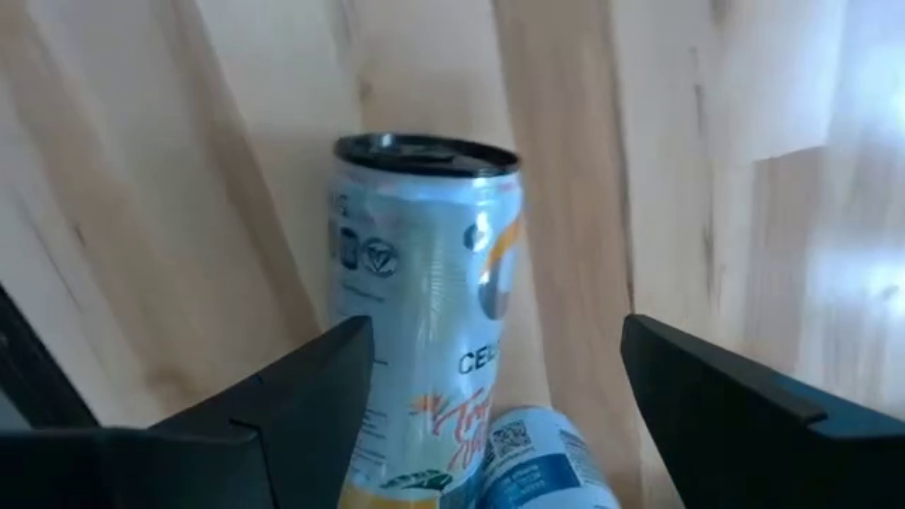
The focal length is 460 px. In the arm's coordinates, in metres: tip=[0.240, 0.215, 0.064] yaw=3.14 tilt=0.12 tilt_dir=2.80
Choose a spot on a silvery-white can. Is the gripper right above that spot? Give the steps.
Silvery-white can: at (423, 296)
Where the gripper would land: (491, 295)
Gap right in the picture: about -0.019 m
Gap up in the picture: about 0.003 m
Picture right, in the arm's axes = (cos(yaw), sin(yaw)) = (cos(3.14), sin(3.14)) = (-1.000, 0.002)
Picture up, in the arm's axes = (-sin(yaw), cos(yaw)) = (-0.002, -1.000)
Move = gap right * picture right + gap up * picture up = -0.019 * (-1.000, 0.002) + 0.003 * (-0.002, -1.000) = (0.019, -0.003) m
Target = tip + move = (0.240, 0.215) + (0.019, -0.003) = (0.259, 0.212) m
Distance to move = sqrt(0.019^2 + (-0.003)^2) = 0.019 m
Lined up (within 0.02 m)? 0.019 < 0.02, so yes
